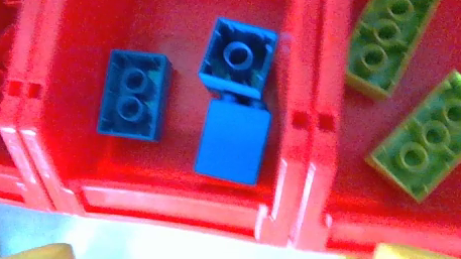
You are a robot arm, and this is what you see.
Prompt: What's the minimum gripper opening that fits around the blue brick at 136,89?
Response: Best guess: 3.4 cm.

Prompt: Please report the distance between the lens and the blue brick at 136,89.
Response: Close to 22.7 cm.

